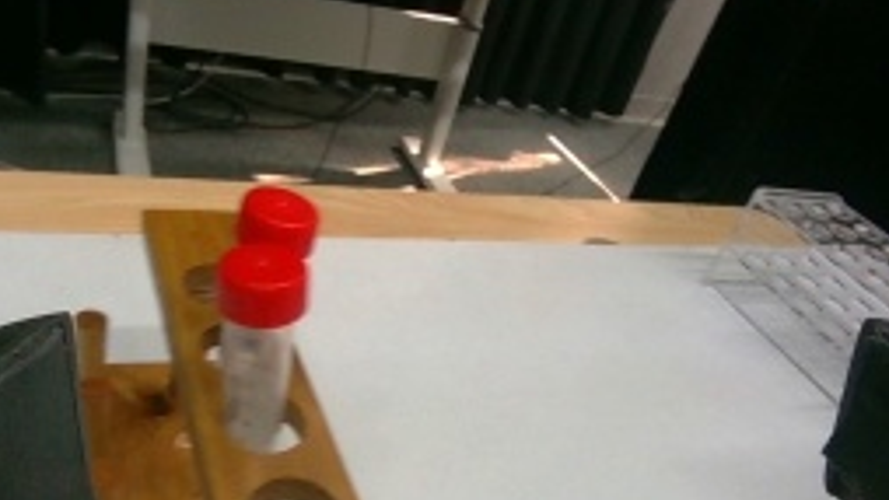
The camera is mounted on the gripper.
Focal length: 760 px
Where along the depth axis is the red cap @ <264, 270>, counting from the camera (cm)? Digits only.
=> 16.9
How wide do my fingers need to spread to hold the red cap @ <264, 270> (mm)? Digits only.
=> 19
